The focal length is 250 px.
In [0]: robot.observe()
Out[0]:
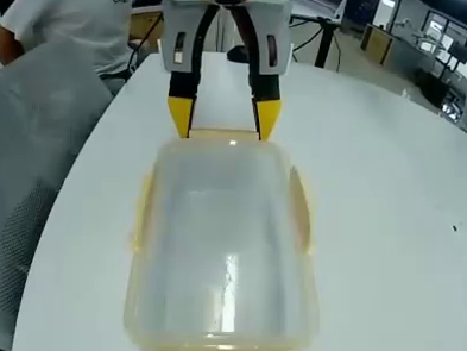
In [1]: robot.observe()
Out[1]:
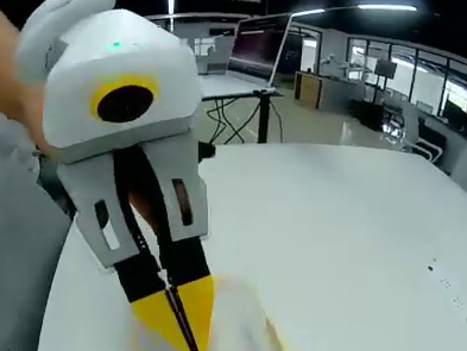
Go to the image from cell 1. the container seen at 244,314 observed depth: 0.24 m
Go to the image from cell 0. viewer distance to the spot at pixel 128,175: 0.28 m
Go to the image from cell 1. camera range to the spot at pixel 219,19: 4.74 m
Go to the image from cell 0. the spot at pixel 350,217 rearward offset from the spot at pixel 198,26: 0.10 m
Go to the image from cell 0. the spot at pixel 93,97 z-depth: 0.37 m
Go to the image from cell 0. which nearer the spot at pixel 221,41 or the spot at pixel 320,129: the spot at pixel 320,129
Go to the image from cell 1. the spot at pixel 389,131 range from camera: 4.10 m
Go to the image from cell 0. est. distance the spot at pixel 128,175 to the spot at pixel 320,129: 0.30 m
